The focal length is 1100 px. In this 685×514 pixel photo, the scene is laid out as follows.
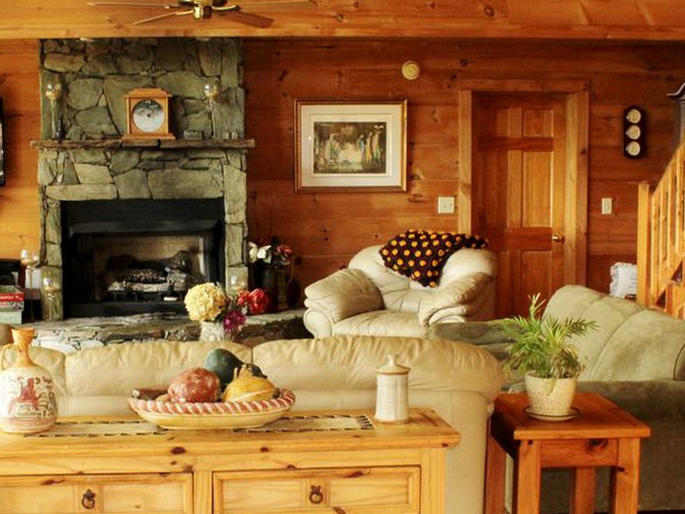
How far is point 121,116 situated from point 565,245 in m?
3.60

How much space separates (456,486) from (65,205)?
17.4 ft

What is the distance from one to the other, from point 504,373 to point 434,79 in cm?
542

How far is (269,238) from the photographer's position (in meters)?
8.41

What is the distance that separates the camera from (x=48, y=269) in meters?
7.83

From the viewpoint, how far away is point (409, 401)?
3134 millimetres

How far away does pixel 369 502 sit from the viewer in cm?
281

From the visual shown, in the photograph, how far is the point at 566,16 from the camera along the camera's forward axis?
7.69 m

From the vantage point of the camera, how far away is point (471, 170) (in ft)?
28.2

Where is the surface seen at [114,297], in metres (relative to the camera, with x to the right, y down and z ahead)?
(-1.70, 0.30, 8.13)

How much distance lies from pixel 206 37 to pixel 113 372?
475 cm

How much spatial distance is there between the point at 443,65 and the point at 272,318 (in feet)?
7.85

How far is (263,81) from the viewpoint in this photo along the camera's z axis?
27.3ft

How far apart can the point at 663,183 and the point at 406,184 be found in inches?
83.7

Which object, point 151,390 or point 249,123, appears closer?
point 151,390

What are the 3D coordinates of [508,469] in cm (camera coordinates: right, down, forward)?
(66, 85, 444)

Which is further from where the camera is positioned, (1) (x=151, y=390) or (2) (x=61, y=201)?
(2) (x=61, y=201)

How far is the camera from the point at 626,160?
8807 millimetres

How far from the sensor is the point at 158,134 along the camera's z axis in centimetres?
778

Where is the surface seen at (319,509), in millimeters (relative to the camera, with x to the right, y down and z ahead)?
(-58, 644, 2781)
